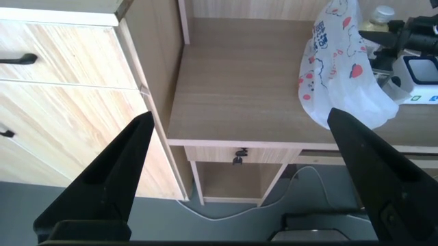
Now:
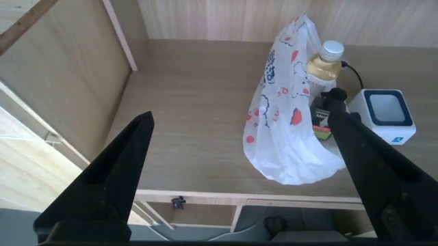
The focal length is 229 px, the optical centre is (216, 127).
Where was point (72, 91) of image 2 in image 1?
[155, 52]
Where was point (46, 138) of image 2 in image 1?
[140, 89]
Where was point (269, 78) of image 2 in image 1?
[321, 44]
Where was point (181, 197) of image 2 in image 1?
[245, 149]
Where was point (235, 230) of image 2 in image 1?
[263, 204]
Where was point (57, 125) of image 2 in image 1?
[147, 79]
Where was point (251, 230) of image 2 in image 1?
[275, 206]
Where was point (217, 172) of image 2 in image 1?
[278, 126]
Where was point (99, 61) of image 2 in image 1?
[168, 29]
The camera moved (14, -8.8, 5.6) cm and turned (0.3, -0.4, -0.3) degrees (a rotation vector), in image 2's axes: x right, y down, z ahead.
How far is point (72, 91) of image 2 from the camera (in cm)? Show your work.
In image 1: (155, 52)
Lens distortion: small
With the camera's turn undone = (155, 52) rotated by (-0.3, 0.4, 0.3) degrees = (157, 53)
Disparity in x = 157 - 72 = 85 px
Pixels from centre = 157 - 216 = -59 px
Depth = (focal length · move right - pixels from centre · move ahead) / disparity = (229 · 14 - (-59) · 5.6) / 85 = (3206 - (-330.4)) / 85 = 3536.4 / 85 = 41.6 cm
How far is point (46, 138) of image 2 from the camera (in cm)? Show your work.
In image 1: (140, 89)
Lens distortion: small
With the camera's turn undone = (140, 89) rotated by (-0.3, 0.4, 0.3) degrees = (142, 90)
Disparity in x = 142 - 46 = 96 px
Pixels from centre = 142 - 216 = -74 px
Depth = (focal length · move right - pixels from centre · move ahead) / disparity = (229 · 14 - (-74) · 5.6) / 96 = (3206 - (-414.4)) / 96 = 3620.4 / 96 = 37.7 cm
